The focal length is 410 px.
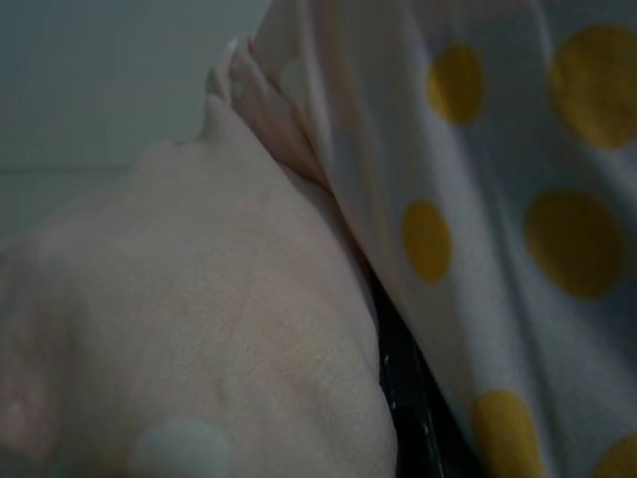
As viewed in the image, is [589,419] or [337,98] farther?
[337,98]

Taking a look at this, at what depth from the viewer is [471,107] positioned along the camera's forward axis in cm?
6.2

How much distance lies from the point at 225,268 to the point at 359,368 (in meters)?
0.026

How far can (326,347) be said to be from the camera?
2.43 inches

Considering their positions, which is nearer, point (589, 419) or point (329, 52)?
point (589, 419)

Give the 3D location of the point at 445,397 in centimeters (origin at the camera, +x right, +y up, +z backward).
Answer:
(2.0, -2.5, -6.4)

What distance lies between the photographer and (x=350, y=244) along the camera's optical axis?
0.081 metres

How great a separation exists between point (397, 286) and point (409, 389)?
17 mm

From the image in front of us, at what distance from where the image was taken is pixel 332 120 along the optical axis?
0.258 feet

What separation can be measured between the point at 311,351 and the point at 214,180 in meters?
0.039

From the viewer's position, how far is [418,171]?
0.208 ft

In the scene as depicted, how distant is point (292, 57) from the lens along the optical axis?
0.085 meters

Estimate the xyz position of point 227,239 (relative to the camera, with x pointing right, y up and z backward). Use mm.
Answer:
(-15, 0, -66)

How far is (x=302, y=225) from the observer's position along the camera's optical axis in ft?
0.248

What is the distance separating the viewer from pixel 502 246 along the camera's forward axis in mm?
61

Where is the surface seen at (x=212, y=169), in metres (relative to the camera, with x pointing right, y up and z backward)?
(-0.022, 0.014, -0.083)

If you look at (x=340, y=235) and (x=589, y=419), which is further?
(x=340, y=235)

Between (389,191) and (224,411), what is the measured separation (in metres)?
0.042

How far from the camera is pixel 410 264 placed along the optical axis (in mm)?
67

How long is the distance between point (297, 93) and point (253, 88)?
0.016 m

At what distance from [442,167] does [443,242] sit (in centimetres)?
1.1
